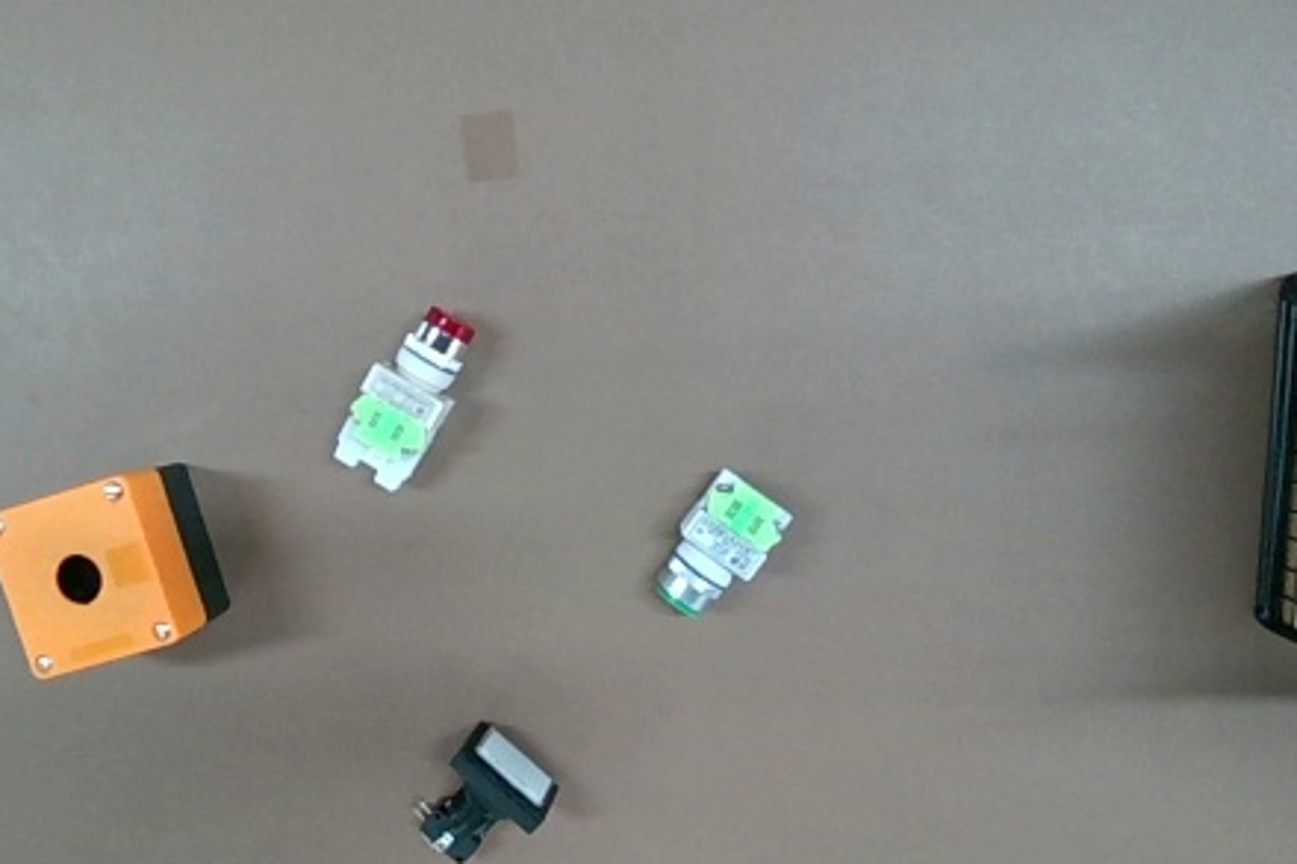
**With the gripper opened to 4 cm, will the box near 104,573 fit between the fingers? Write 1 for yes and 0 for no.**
0

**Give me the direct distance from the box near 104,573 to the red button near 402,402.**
14.9 cm

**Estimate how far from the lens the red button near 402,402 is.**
51.0 cm

